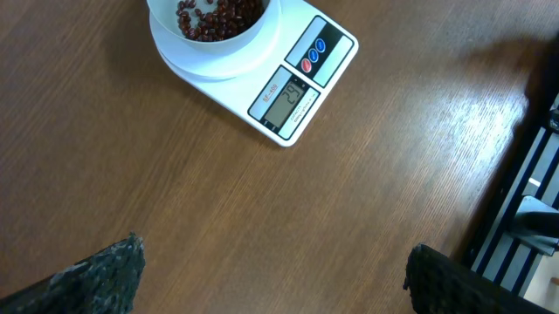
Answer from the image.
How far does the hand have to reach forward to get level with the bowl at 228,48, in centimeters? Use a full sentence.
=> The axial distance from the jaws to the bowl at 228,48 is 22.5 cm.
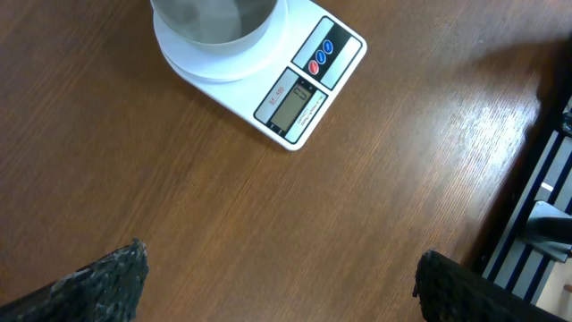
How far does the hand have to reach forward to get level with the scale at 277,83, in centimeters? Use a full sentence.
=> The axial distance from the jaws to the scale at 277,83 is 24.9 cm.
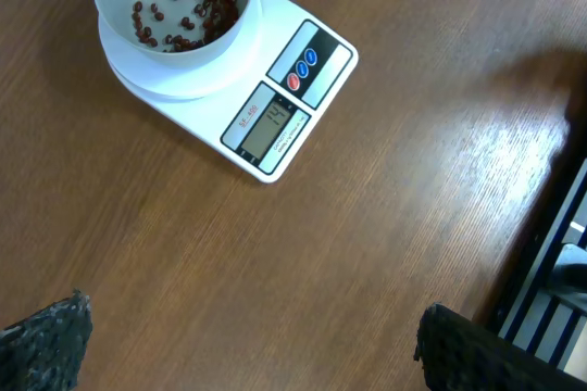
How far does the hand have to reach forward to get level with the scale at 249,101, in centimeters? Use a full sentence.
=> The axial distance from the jaws to the scale at 249,101 is 24.9 cm.
